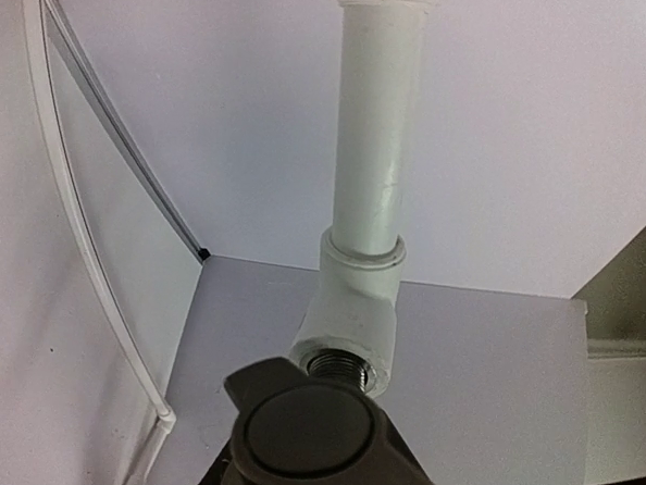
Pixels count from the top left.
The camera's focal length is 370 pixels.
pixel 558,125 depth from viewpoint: 39.4cm
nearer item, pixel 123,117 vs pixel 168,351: pixel 123,117
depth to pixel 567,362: 71.7cm
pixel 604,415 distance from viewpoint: 105.8cm
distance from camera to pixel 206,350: 78.9cm
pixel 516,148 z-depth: 44.6cm
